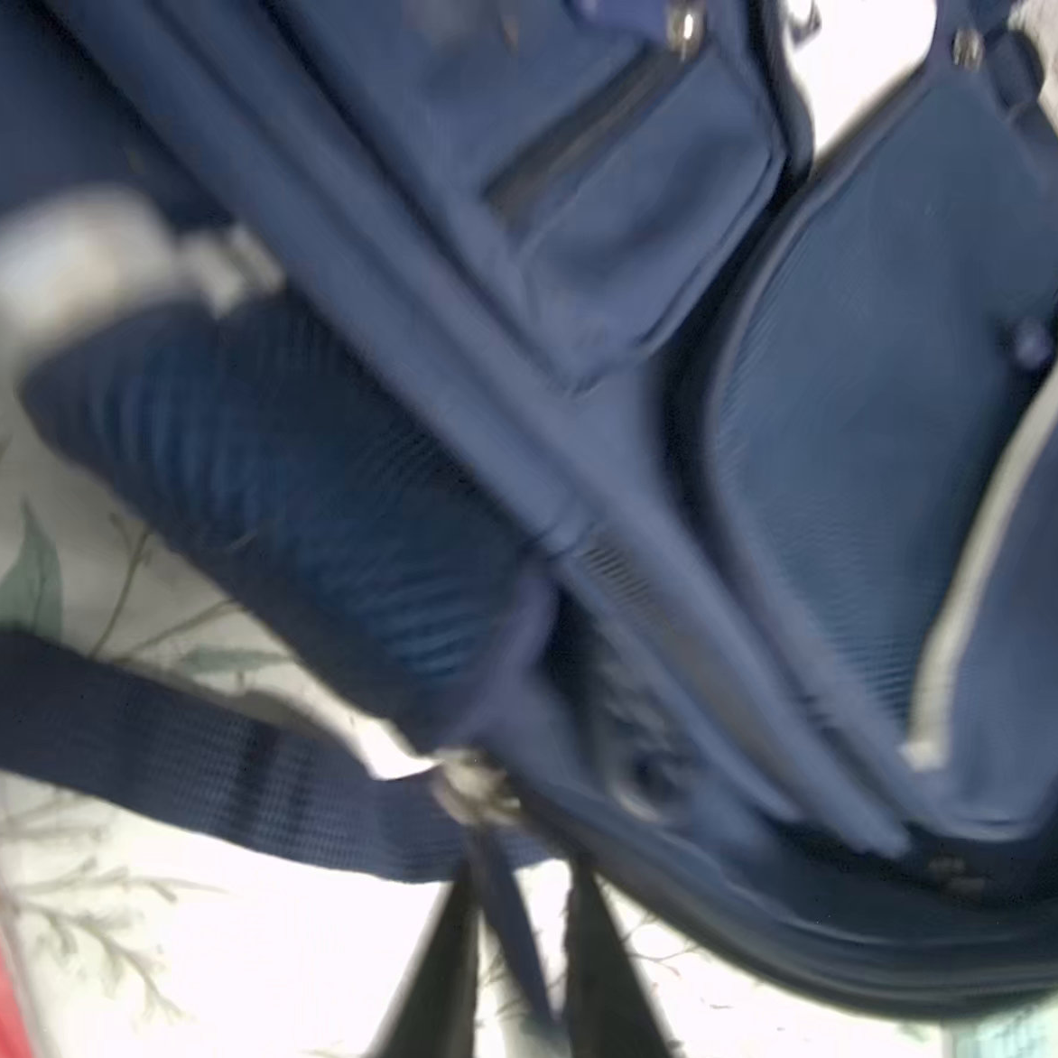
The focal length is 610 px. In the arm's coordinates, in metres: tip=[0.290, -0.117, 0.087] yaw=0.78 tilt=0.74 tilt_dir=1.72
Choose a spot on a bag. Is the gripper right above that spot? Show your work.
Bag: at (683, 457)
Spot straight below the gripper: (379, 783)
Gap right in the image ≈ 0.027 m
Gap up in the image ≈ 0.066 m
Image right, in the arm's axes = (cos(yaw), sin(yaw)) = (cos(0.78), sin(0.78)) = (0.711, 0.703)
Image up, in the arm's axes = (-sin(yaw), cos(yaw)) = (-0.703, 0.711)
Move = gap right * image right + gap up * image up = 0.027 * (0.711, 0.703) + 0.066 * (-0.703, 0.711) = (-0.027, 0.066) m
Goal = tip + move = (0.290, -0.117) + (-0.027, 0.066) = (0.263, -0.051) m
Length of the move = sqrt((-0.027)^2 + 0.066^2) = 0.071 m
Lined up (within 0.02 m)? 0.071 >= 0.02, so no
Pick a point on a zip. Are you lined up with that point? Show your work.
Zip: at (581, 133)
Spot straight below the gripper: (379, 783)
Gap right in the image ≈ 0.009 m
Gap up in the image ≈ 0.117 m
Image right, in the arm's axes = (cos(yaw), sin(yaw)) = (cos(0.78), sin(0.78)) = (0.711, 0.703)
Image up, in the arm's axes = (-sin(yaw), cos(yaw)) = (-0.703, 0.711)
Move = gap right * image right + gap up * image up = 0.009 * (0.711, 0.703) + 0.117 * (-0.703, 0.711) = (-0.076, 0.090) m
Goal = tip + move = (0.290, -0.117) + (-0.076, 0.090) = (0.214, -0.027) m
Length of the move = sqrt((-0.076)^2 + 0.090^2) = 0.118 m
Lined up (within 0.02 m)? 0.118 >= 0.02, so no
